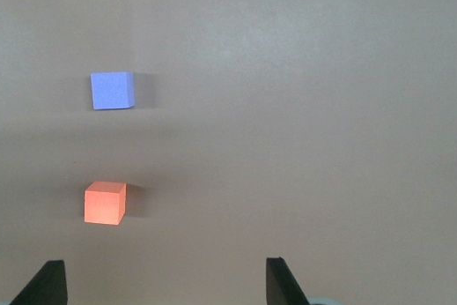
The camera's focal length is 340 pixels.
- the orange block seen at (105, 197) width across: 7 cm
- dist the blue block seen at (113, 88) to the orange block seen at (105, 197): 19 cm
